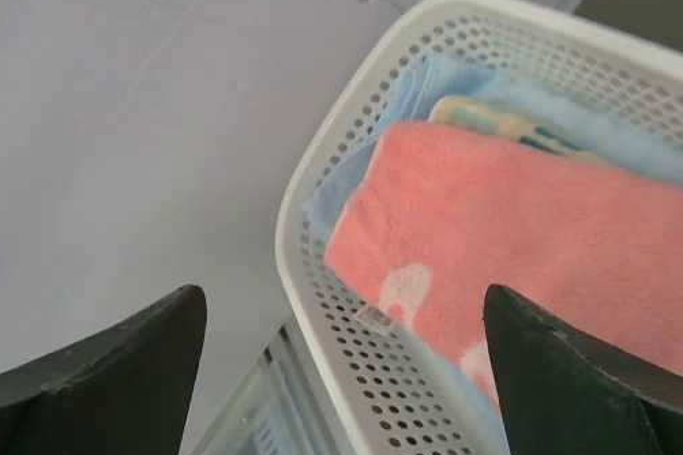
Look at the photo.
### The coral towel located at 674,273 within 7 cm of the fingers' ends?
No

